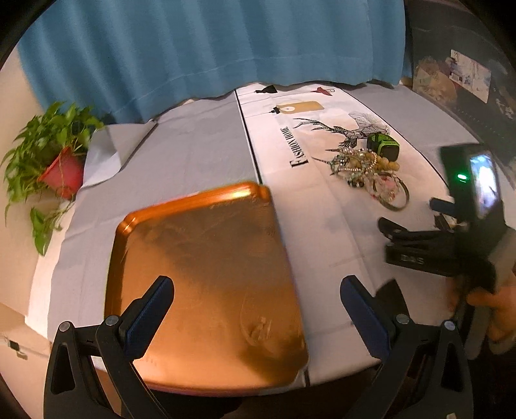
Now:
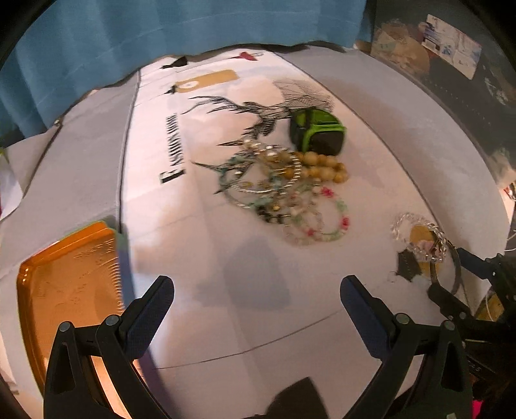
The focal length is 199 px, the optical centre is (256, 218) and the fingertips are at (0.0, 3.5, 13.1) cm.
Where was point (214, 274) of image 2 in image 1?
[339, 213]
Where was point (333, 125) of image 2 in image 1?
[393, 142]
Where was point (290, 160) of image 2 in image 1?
[373, 158]
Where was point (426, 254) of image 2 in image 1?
[452, 219]
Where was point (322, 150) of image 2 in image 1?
[387, 156]
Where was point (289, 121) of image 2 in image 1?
[365, 139]
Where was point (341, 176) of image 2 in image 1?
[399, 172]
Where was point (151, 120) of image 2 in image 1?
[267, 129]
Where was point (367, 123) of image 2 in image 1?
[411, 143]
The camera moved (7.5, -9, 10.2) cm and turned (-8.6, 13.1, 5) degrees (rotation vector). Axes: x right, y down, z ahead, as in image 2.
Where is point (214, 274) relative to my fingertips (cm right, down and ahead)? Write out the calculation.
Same point in image 1: (339, 213)
Lens distortion: small
With the camera's turn undone = (339, 213) rotated by (8.6, -13.1, -5) degrees = (288, 179)
Parallax in y = 179 − 274 = -95 px
Pixels from centre = 179 − 218 = -39 px
Depth = (focal length × move down − pixels from centre × move ahead) / parallax = (199 × (-9) − (-39) × 10.2) / (-95) = (-1791 − (-397.8)) / (-95) = -1393.2 / (-95) = 14.7 cm
Right of the camera ≈ -3.2 cm
Down from the camera ≈ 4.3 cm
From the fingertips = (right, down, depth) − fingertips = (-3.2, 4.3, 14.7) − (0.0, 3.5, 13.1) = (-3.2, 0.8, 1.6) cm
Between the fingers? maybe
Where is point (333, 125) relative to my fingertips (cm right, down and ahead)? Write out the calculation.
Same point in image 1: (393, 142)
Lens distortion: too large to triangulate
Depth ≈ 16.0 cm
Right of the camera ≈ 7.1 cm
Down from the camera ≈ -8.6 cm
From the fingertips = (right, down, depth) − fingertips = (7.1, -8.6, 16.0) − (0.0, 3.5, 13.1) = (7.1, -12.1, 2.9) cm
Between the fingers? no
